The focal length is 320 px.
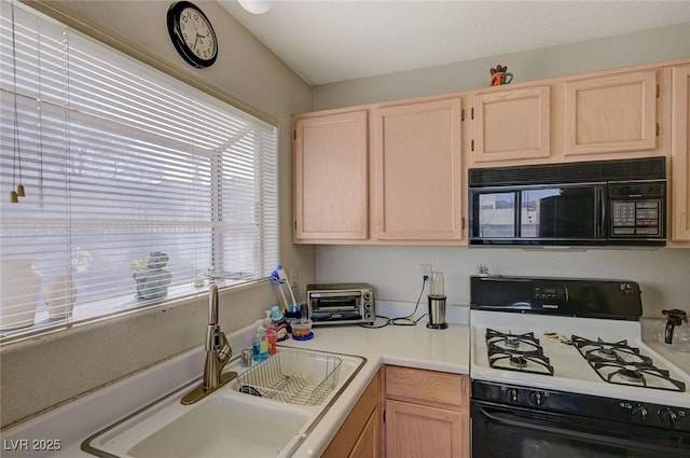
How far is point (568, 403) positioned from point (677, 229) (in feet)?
3.01

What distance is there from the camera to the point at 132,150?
3.54 feet

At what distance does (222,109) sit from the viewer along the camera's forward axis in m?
1.47

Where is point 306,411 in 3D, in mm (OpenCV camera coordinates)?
(-124, 588, 1030)

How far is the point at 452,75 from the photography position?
202 centimetres

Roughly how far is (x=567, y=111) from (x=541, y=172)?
308mm

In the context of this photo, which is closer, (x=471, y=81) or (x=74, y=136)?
(x=74, y=136)

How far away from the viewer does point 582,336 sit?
167 centimetres

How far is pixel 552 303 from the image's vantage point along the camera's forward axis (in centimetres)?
174

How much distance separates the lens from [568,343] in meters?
1.59

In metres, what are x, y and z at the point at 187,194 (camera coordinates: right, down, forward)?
(-0.64, -0.14, 1.29)

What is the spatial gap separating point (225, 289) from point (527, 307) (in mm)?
1598

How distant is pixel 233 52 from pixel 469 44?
1.29 metres

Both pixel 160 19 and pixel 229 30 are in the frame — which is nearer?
pixel 160 19

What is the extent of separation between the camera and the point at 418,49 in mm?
1856

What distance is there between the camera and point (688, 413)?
1.09m

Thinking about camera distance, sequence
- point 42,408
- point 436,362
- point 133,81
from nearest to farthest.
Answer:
point 42,408, point 133,81, point 436,362

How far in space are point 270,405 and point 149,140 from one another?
1.02m

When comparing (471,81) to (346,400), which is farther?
(471,81)

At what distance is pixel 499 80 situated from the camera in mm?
1688

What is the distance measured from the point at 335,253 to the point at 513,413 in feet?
4.58

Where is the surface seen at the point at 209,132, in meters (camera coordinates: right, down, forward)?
(-0.60, -0.43, 1.41)

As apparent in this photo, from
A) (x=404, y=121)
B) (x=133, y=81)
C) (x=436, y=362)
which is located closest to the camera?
(x=133, y=81)
